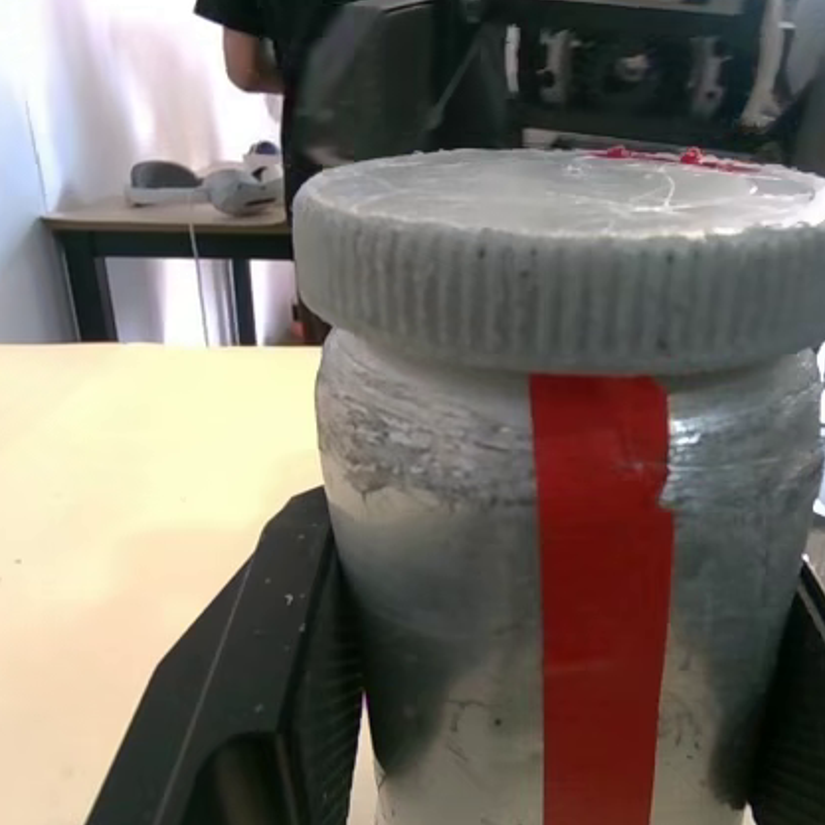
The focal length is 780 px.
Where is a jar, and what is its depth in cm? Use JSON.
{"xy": [570, 384], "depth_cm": 5.7}
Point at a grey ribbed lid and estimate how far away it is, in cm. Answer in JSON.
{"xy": [549, 262], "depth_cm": 5.4}
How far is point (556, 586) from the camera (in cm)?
6.1
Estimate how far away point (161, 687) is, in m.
0.063
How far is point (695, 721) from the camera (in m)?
0.068
